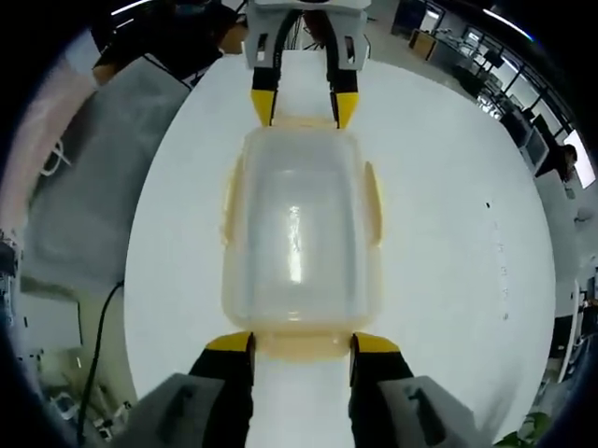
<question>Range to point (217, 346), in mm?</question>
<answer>Roughly 81 mm</answer>
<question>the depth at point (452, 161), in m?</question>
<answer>Roughly 0.262 m</answer>
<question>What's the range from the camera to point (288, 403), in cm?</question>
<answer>Roughly 15.5 cm</answer>
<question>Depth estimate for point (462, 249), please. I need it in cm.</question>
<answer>Roughly 21.3 cm</answer>
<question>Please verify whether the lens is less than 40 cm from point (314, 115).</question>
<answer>Yes</answer>
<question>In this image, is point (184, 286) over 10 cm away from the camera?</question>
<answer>Yes</answer>
